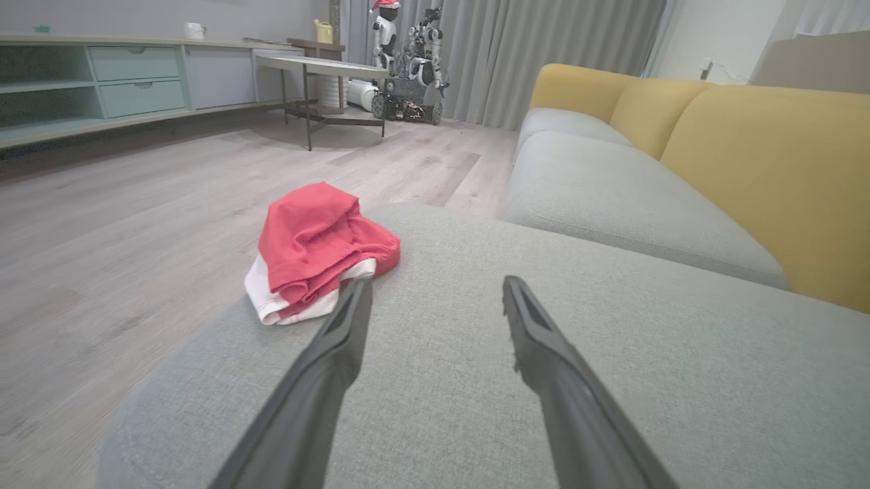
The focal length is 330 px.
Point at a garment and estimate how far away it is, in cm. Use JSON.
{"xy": [317, 248], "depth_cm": 31.9}
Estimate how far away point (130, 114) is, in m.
1.483
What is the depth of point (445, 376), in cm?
25.6
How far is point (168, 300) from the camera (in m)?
0.789
